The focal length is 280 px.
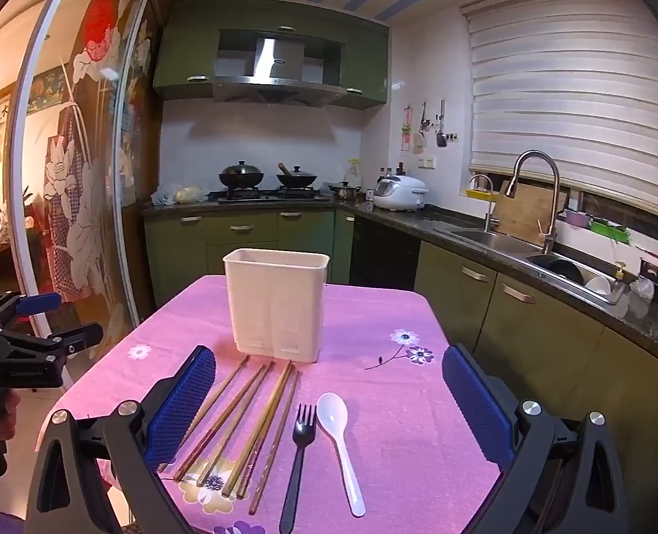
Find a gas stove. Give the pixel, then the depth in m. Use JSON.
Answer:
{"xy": [267, 194], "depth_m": 1.886}

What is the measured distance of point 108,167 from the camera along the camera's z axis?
0.886m

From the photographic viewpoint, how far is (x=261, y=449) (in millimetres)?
252

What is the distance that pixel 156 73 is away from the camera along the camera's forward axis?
4.065ft

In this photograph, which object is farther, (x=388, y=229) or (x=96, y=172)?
(x=388, y=229)

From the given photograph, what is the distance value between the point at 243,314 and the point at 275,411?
0.491 feet

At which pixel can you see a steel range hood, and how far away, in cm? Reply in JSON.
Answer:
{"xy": [278, 80], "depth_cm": 152.2}

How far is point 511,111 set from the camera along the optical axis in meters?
1.128

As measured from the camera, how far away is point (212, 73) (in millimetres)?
1408

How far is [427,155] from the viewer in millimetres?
1754

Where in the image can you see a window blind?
(573, 92)

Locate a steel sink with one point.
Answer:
(491, 236)

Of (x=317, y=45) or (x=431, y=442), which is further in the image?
(x=317, y=45)

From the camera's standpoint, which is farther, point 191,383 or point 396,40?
point 396,40

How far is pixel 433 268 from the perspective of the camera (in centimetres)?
105.8

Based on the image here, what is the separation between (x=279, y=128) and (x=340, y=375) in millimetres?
2168

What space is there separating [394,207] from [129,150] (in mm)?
1593

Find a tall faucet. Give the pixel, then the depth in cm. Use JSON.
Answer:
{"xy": [556, 193], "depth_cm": 83.7}

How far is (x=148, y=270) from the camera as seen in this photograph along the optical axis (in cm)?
161.9

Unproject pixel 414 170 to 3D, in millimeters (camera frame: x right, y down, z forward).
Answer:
(627, -707, 1890)

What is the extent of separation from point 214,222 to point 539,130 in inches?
76.40

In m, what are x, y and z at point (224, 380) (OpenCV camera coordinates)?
(-0.147, 0.160, 0.352)

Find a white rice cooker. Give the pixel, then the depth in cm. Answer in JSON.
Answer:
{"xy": [399, 192], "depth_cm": 153.5}
